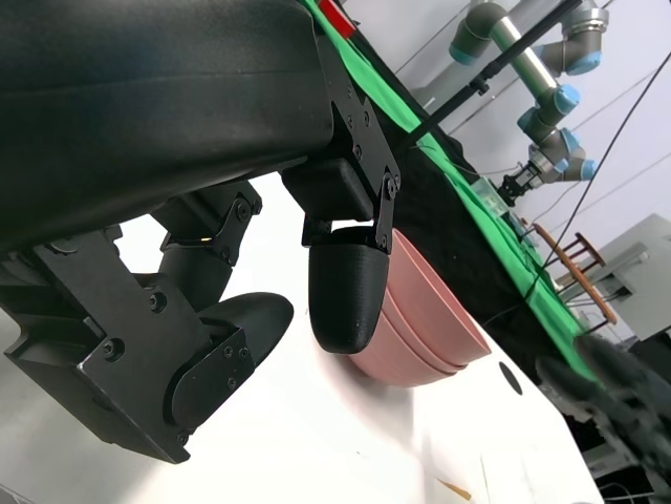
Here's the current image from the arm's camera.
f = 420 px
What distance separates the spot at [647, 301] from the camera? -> about 151.2 cm
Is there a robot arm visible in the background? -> Yes, at the upper right.
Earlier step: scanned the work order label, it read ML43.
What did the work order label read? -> ML43
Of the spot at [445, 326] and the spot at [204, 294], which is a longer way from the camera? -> the spot at [445, 326]
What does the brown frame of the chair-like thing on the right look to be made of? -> Wood, by the look of it.
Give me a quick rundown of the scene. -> Black robotic fingers fill the left side of a tilted view, next to stacked pink bowls on a white surface. Behind them are a black and green strip of material and a grey robot arm with blue joint caps. A wooden chair-like frame and a blurry dark shape are over on the right.
